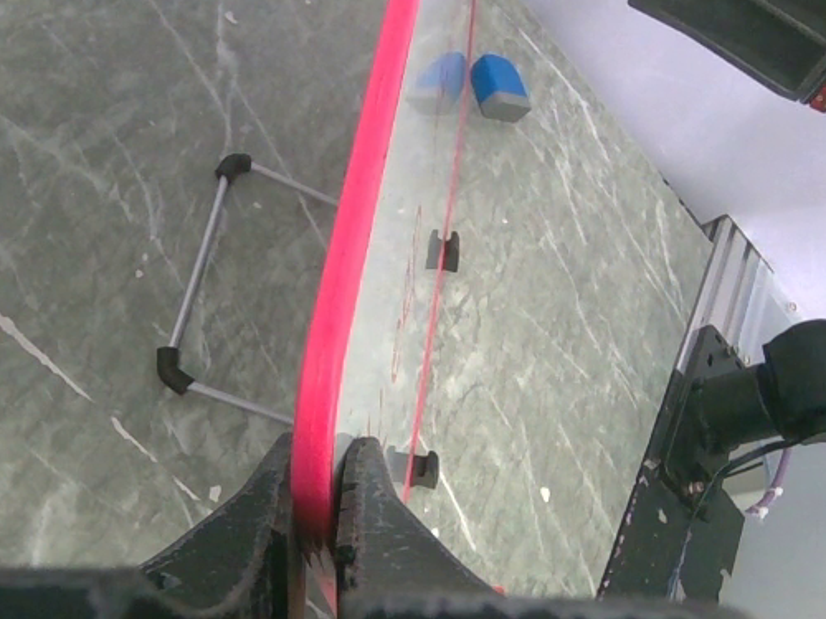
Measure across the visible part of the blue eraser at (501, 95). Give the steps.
True size ≈ 5.7 cm
Edges: (485, 55), (511, 121)
Size in the image = √((511 - 485)² + (121 - 55)²) = 71 px
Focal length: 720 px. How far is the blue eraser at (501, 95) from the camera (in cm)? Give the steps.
Depth = focal length × true size / size in the image = 720 × 5.7 / 71 = 57.8 cm
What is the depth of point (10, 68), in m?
0.361
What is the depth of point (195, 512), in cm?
34.6
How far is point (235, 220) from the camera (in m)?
0.411
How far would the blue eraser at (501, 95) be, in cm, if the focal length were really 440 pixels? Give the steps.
Depth = focal length × true size / size in the image = 440 × 5.7 / 71 = 35.3 cm
